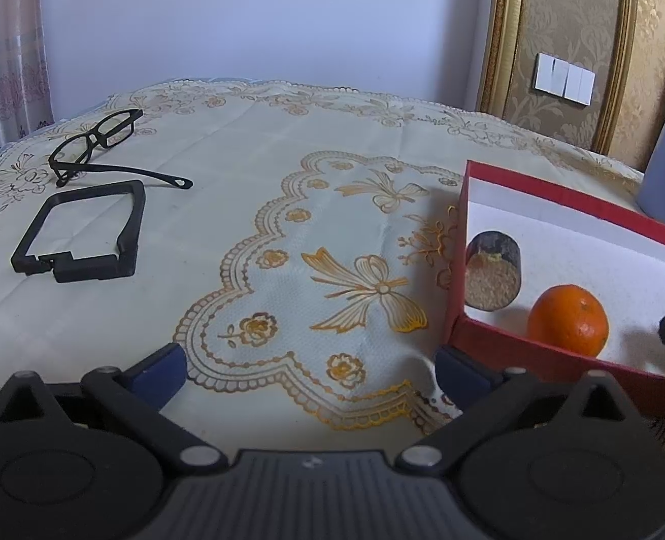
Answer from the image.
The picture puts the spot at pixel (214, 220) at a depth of 0.247 m.
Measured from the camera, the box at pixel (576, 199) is 0.267 m away.
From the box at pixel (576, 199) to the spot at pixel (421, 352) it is 0.214 m.
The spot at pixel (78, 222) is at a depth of 0.231 m.
